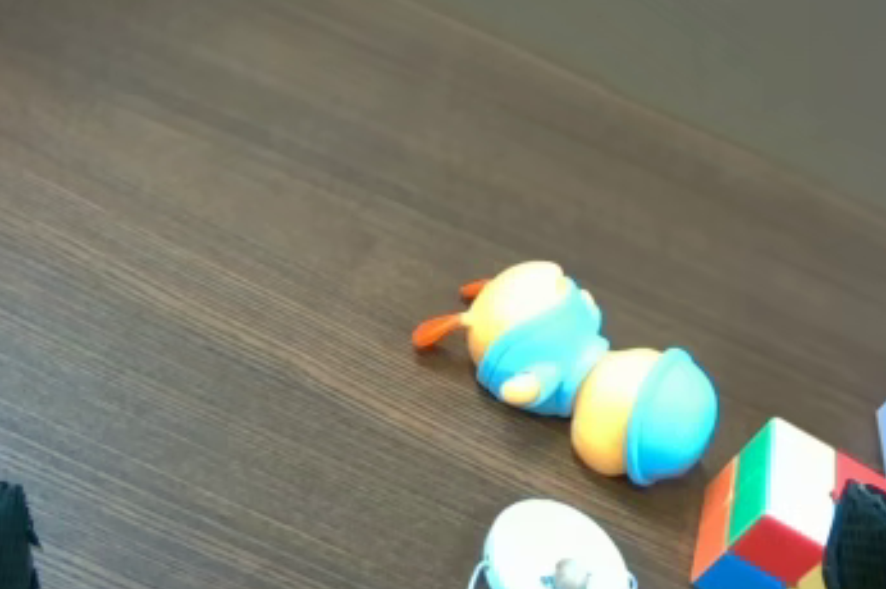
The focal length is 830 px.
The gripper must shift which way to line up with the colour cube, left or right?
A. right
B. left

A

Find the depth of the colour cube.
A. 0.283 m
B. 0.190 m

A

